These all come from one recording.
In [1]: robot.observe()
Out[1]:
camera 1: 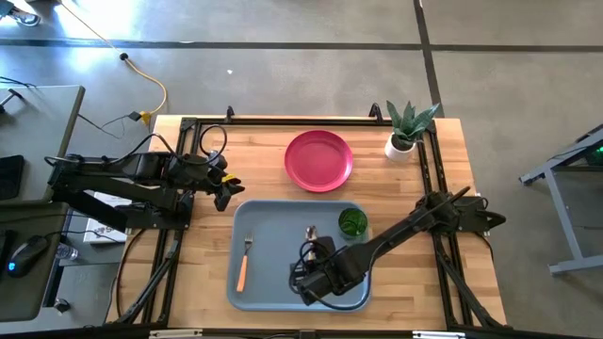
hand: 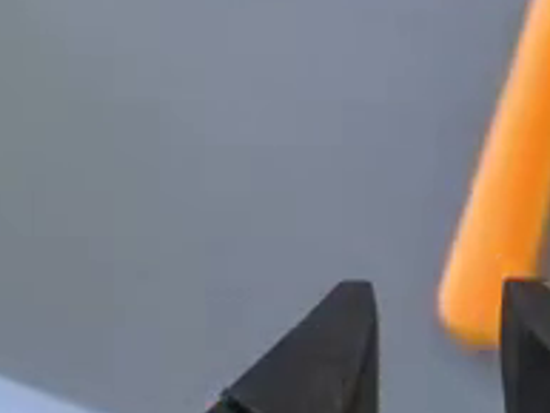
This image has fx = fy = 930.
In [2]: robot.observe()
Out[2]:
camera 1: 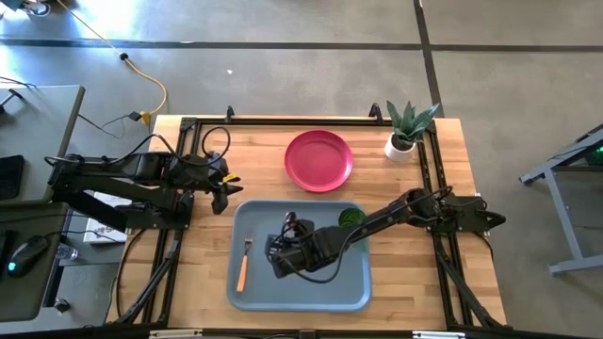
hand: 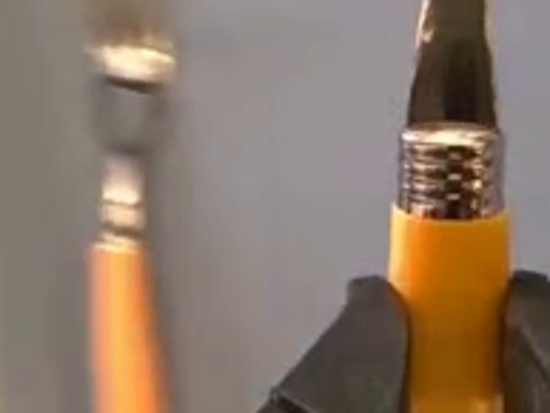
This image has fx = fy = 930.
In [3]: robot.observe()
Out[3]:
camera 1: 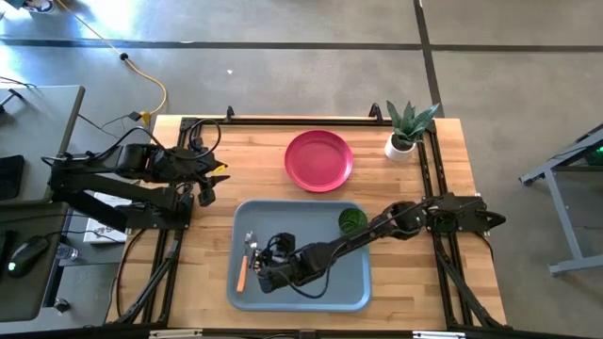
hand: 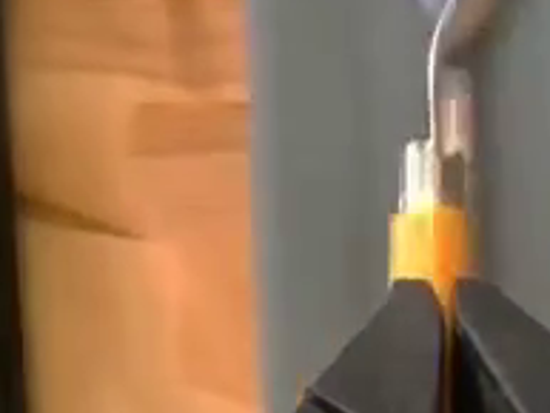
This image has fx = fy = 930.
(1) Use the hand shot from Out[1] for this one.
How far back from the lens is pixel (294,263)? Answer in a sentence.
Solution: I'd say 240 millimeters.
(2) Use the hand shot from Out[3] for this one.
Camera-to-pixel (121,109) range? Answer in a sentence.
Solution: It's 308 millimeters away.
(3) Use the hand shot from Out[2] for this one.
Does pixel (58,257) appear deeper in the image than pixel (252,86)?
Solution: yes
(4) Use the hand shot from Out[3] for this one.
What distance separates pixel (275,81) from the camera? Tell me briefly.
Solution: Roughly 218 millimeters from the viewpoint.
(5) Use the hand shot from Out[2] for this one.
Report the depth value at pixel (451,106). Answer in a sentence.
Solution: The camera is 97 millimeters from pixel (451,106).
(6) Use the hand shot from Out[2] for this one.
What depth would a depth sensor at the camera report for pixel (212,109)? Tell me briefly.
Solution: 239 millimeters.
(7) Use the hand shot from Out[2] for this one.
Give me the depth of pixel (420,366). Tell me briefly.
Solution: Estimated at 96 millimeters.
